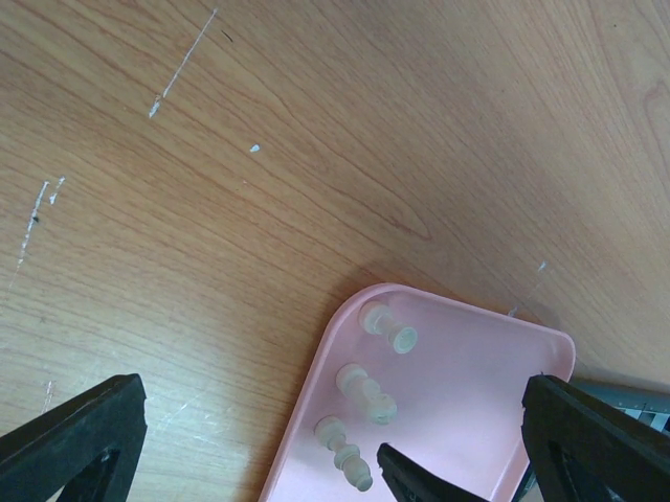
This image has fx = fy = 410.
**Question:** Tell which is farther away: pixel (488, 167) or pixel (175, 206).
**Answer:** pixel (488, 167)

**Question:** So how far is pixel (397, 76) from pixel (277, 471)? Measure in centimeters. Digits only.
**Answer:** 20.7

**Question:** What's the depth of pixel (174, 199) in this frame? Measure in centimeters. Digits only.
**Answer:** 16.1

